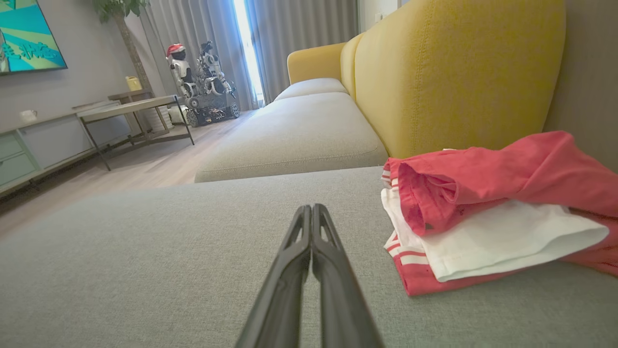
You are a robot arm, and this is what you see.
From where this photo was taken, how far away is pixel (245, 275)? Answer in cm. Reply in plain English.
Along the camera's viewing axis, pixel (245, 275) is 22.9 centimeters out.
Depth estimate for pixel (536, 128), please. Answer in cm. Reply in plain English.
Seen from the camera, pixel (536, 128) lies at a depth of 49.4 centimeters.
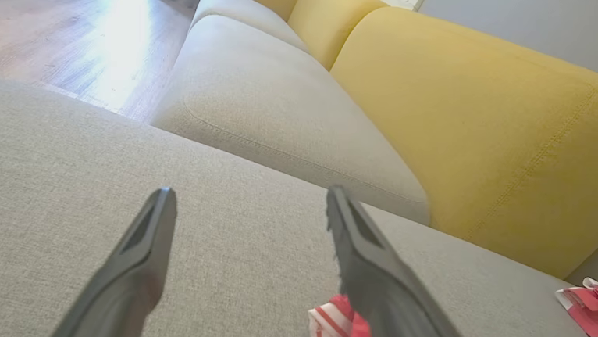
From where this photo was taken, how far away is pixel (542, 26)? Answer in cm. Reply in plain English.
Along the camera's viewing axis, pixel (542, 26) is 119.6 centimeters out.
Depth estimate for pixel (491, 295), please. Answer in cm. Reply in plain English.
Seen from the camera, pixel (491, 295) lies at a depth of 44.2 centimeters.
